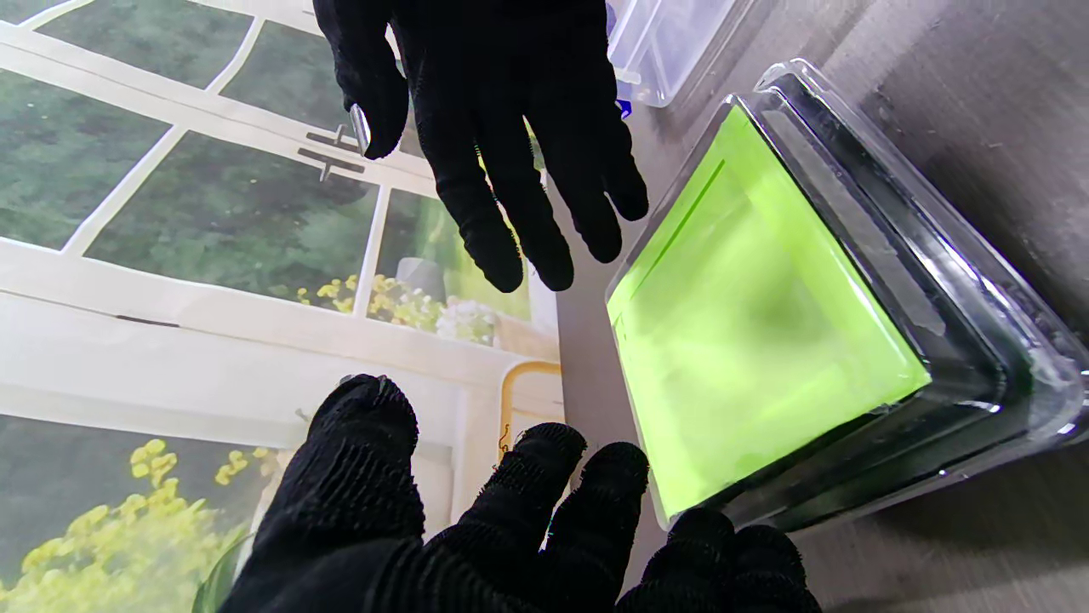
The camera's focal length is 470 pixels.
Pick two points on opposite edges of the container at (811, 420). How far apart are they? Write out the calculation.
Actual size ≈ 14.1 cm
Edges: (754, 92), (896, 501)
Apparent size = √((896 − 754)² + (501 − 92)²) = 433 px
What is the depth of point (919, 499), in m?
0.146
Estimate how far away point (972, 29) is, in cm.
15.1
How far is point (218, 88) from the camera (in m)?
0.526
